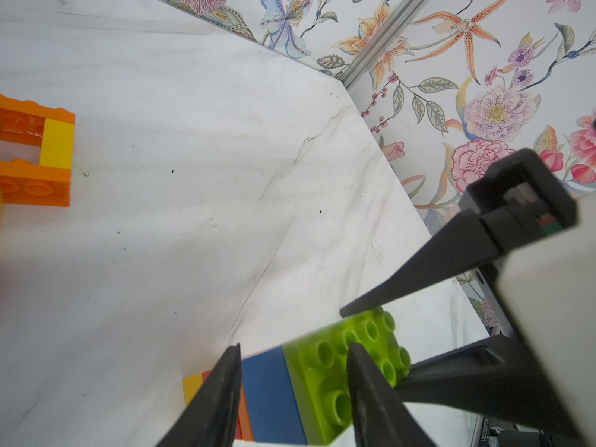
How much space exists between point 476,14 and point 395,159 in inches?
13.13

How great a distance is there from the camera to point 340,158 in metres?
0.492

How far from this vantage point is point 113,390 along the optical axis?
0.157 meters

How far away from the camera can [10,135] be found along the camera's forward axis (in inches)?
6.82

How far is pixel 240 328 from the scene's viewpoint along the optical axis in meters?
0.223

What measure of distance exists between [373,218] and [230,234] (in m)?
0.294

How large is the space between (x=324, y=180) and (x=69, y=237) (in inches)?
12.83

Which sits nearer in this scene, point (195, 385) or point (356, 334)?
point (356, 334)

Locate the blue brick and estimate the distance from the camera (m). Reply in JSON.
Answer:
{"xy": [266, 390], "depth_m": 0.103}

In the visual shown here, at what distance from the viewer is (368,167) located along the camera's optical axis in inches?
21.85

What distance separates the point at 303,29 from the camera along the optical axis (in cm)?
55.6

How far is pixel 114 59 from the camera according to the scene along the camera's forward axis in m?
0.265

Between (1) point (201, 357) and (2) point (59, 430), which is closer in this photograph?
(2) point (59, 430)

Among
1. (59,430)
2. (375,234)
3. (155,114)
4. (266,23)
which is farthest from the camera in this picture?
(266,23)

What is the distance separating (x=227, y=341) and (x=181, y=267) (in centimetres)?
7.0

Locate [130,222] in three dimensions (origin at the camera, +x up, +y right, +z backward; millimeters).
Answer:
(1, -138, -205)

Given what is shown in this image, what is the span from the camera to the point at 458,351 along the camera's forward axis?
12.4cm

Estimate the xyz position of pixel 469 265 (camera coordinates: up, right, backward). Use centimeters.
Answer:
(-1.5, 6.4, -9.4)
